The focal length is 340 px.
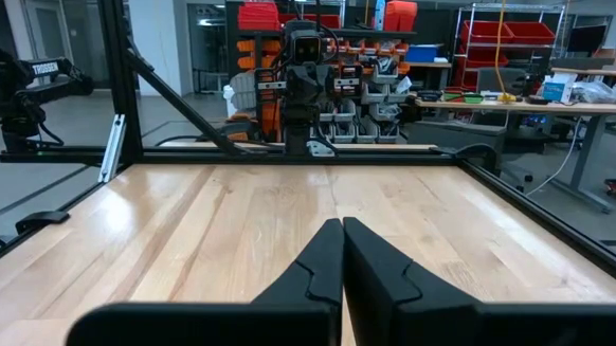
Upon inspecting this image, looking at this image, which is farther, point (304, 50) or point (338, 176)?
point (338, 176)

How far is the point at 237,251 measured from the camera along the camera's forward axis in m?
0.437

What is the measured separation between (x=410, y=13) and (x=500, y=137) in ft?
3.369

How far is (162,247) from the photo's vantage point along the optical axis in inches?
17.34

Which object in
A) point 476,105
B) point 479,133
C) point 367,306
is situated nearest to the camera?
point 367,306

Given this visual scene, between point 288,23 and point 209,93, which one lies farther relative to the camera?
point 209,93

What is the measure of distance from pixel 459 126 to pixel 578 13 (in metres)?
3.910

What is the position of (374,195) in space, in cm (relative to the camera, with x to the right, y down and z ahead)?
(11.9, 4.0, 61.9)

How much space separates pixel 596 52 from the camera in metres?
3.626

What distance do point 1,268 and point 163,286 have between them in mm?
197

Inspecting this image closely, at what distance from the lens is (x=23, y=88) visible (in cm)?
70.6

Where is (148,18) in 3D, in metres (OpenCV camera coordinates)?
(-2.268, -2.202, 4.858)

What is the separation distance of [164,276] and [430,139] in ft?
7.001

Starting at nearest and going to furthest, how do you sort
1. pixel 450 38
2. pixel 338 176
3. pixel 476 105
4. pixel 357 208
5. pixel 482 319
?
pixel 482 319 < pixel 357 208 < pixel 338 176 < pixel 476 105 < pixel 450 38

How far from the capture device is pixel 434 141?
2.252 m

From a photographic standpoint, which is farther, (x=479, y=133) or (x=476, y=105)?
(x=476, y=105)

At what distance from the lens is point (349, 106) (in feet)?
8.116

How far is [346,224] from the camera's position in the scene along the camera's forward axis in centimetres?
10.0

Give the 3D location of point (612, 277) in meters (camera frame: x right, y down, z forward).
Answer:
(0.356, 0.122, 0.401)

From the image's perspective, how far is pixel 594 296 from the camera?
367 mm

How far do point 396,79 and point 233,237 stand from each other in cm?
219.5

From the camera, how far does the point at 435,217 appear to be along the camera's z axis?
21.30 inches

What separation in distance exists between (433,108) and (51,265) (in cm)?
244.6
